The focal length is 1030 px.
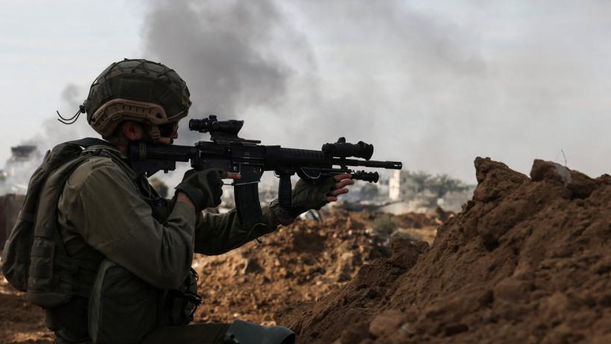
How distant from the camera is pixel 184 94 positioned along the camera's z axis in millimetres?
4098

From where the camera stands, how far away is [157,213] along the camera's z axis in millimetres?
3798

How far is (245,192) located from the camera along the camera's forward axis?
4308mm

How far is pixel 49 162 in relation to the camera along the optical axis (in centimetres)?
382

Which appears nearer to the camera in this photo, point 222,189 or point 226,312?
point 222,189

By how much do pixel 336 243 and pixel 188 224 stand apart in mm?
11789

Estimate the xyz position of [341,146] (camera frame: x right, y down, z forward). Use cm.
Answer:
(15, -11, 448)

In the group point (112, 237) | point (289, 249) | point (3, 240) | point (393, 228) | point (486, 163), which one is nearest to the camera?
point (112, 237)

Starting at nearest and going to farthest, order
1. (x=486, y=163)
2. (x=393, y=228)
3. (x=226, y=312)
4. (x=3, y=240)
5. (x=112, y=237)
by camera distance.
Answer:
(x=112, y=237), (x=486, y=163), (x=226, y=312), (x=3, y=240), (x=393, y=228)

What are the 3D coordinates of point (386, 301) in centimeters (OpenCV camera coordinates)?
(31, 50, 406)

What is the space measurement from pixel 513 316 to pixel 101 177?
1.51m

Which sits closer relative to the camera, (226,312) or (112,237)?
(112,237)

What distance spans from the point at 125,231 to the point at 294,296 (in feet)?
33.0

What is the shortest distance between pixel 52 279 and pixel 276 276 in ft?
35.6

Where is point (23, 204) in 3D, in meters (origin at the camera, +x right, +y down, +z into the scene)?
(-1.03, 0.12, 3.67)

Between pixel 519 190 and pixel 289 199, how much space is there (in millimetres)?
996

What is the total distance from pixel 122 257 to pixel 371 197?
2458 inches

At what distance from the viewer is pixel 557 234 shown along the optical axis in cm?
328

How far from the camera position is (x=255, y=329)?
3.85m

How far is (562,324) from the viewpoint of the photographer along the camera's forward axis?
253cm

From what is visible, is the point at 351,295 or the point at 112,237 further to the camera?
the point at 351,295

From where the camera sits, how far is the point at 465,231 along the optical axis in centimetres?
383

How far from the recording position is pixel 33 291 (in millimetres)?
3595
